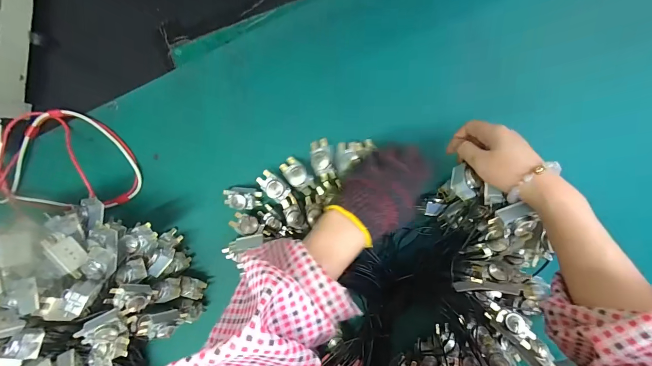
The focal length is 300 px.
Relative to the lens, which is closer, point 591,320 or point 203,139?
point 591,320

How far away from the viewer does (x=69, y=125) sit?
1.572 feet

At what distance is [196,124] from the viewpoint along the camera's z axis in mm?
465

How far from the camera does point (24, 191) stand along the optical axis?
495 millimetres

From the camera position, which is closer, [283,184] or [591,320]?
[591,320]

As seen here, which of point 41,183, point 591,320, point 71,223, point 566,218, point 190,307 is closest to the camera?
point 591,320

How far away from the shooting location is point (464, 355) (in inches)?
16.80

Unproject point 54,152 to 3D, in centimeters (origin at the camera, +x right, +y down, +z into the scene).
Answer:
(-45.2, -5.1, 49.9)

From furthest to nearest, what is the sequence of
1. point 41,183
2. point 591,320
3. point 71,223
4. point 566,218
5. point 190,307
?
point 41,183, point 190,307, point 71,223, point 566,218, point 591,320

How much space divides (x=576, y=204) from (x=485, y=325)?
0.804 ft

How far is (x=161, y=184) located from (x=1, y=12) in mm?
327

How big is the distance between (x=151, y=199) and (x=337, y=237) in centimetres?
34.1

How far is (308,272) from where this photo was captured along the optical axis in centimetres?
26.0

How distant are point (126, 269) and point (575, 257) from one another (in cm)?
51.0

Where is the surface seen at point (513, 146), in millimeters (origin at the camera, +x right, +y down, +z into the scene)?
(197, -38, 314)

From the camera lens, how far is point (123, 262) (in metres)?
0.406

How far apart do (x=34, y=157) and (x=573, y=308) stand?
0.735 metres

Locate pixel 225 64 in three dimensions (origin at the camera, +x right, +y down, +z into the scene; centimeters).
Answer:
(-14.9, -17.6, 44.3)

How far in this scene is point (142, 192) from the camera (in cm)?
47.7

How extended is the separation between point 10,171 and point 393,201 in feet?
1.948

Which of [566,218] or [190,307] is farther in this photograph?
[190,307]

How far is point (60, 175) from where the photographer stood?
20.32 inches

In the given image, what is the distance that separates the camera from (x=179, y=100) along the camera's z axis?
1.526 ft
